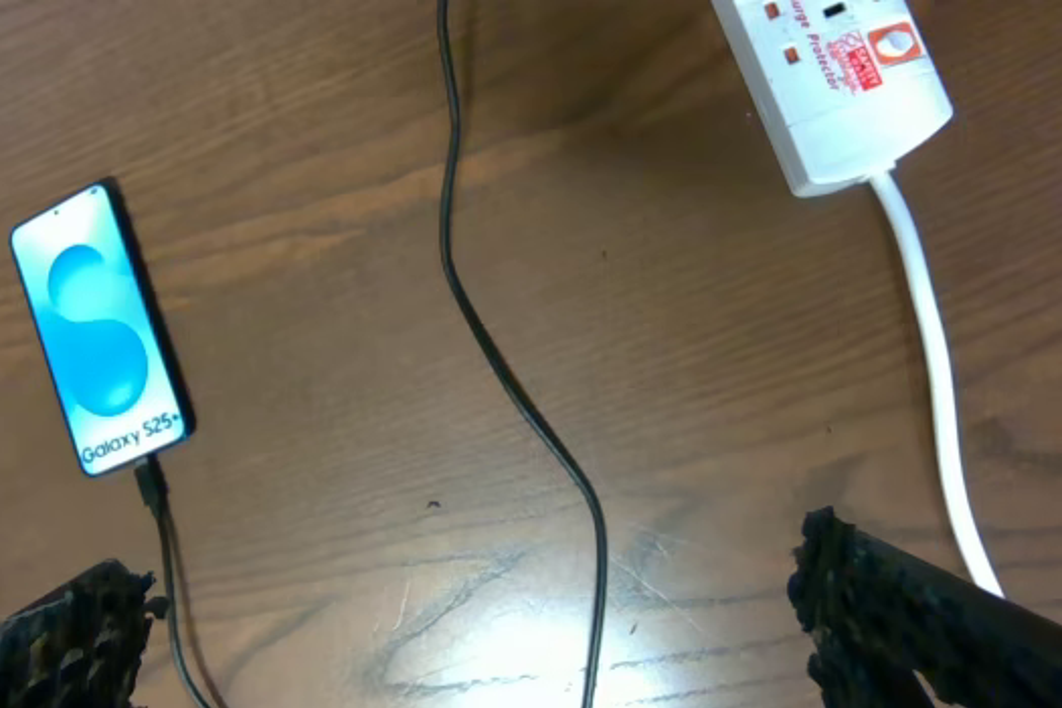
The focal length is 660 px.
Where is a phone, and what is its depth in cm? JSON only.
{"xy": [110, 355], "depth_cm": 36.5}
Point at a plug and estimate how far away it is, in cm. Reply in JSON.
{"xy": [834, 57], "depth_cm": 27.5}
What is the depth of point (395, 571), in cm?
33.7
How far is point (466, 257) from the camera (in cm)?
33.4
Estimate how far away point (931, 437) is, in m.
0.286
